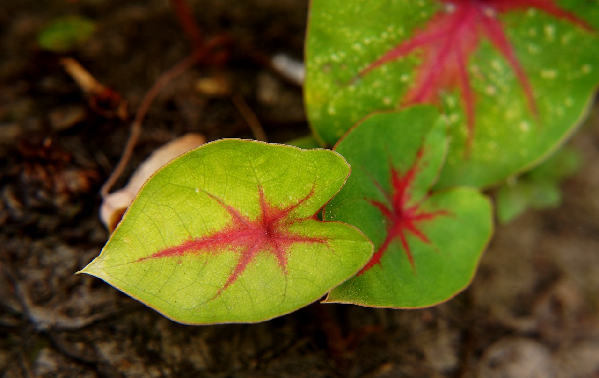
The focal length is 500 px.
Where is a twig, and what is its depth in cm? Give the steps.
Pixel: (142, 116)
Edges: (100, 194), (196, 51)
Apparent size = √((196 - 100)² + (194 - 51)²) = 172 px
True size ≈ 5.1 cm
Distance = focal length × true size / apparent size = 500 × 5.1 / 172 = 14.8 cm
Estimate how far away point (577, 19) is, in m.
0.132
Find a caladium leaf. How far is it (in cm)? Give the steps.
Pixel: (235, 235)
Edges: (81, 271), (354, 228)
Apparent size = √((354 - 81)² + (271 - 228)²) = 276 px
True size ≈ 5.2 cm
Distance = focal length × true size / apparent size = 500 × 5.2 / 276 = 9.4 cm
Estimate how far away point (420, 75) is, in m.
0.129
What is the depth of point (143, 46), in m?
0.160
